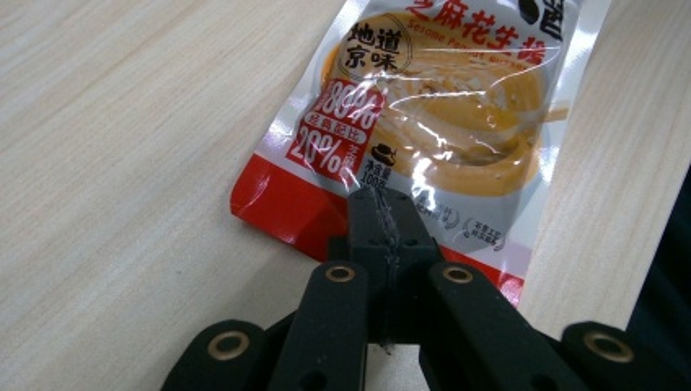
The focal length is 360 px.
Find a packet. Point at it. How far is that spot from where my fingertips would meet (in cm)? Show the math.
Where the fingertips would meet: at (375, 219), depth ≈ 11.4 cm
Packet: at (422, 113), depth ≈ 10.8 cm
Ahead = object depth − fingertip depth = 10.8 − 11.4 = -0.6 cm
Right of the fingertips ≈ 1.4 cm
Down from the fingertips ≈ -3.3 cm
Distance = √(ahead² + right² + down²) = √((-0.6)² + 1.4² + (-3.3)²) = 3.6 cm
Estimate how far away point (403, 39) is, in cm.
12.5
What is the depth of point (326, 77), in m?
0.123
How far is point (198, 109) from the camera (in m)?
0.121
